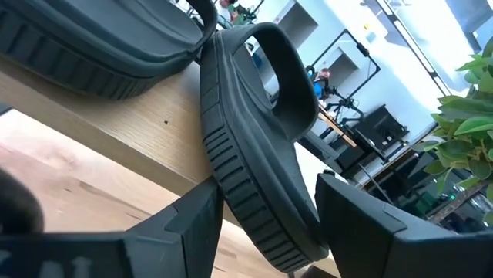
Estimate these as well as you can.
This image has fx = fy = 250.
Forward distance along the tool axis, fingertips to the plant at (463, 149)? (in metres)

0.163 metres.

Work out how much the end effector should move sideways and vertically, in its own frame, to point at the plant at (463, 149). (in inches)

9.1 inches right, 1.9 inches down.

